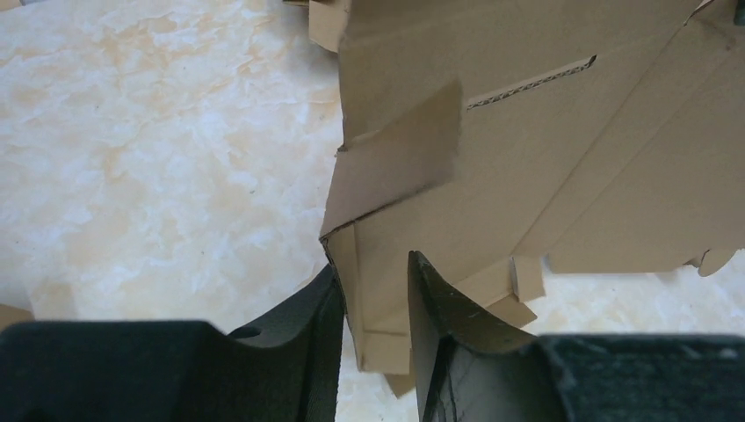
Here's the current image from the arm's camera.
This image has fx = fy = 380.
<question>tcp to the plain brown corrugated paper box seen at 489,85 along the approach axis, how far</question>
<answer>about 2.6cm</answer>
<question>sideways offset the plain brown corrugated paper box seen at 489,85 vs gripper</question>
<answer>3.5cm to the right</answer>
